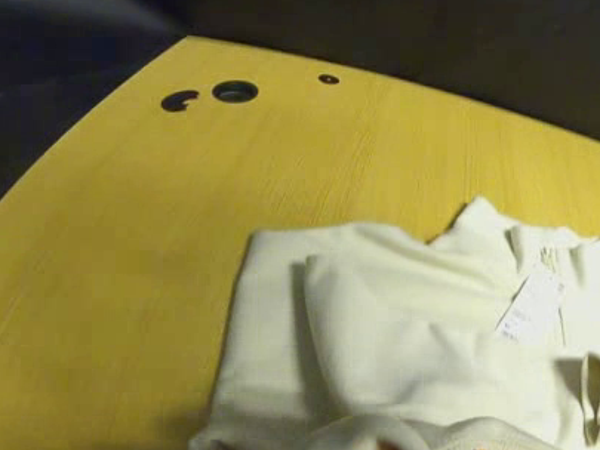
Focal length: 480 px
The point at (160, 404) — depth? The depth is 0.28 m.
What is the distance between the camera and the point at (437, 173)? Around 0.49 m.
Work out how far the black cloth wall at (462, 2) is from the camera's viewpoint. Roughly 0.44 m.
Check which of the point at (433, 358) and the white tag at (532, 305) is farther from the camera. The white tag at (532, 305) lies farther out.
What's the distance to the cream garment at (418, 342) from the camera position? Looks like 0.31 m.
